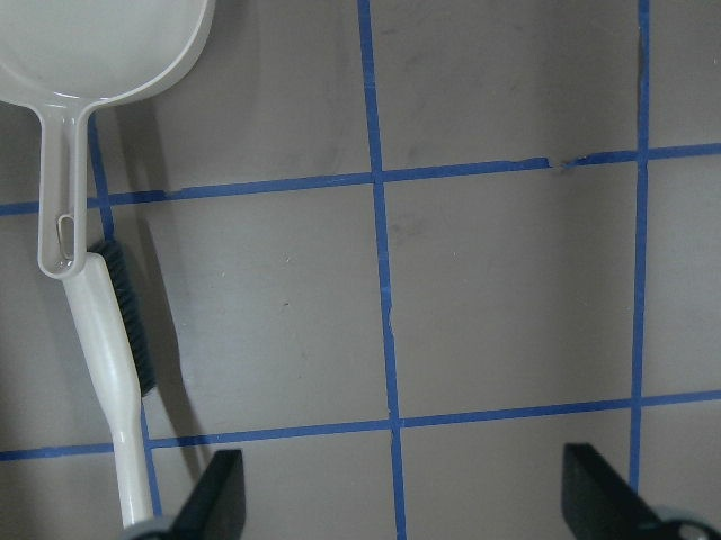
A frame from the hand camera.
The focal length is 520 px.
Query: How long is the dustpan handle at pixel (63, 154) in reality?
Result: I make the dustpan handle at pixel (63, 154) about 13.3cm.
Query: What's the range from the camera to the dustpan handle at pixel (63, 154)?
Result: Roughly 40.0cm.
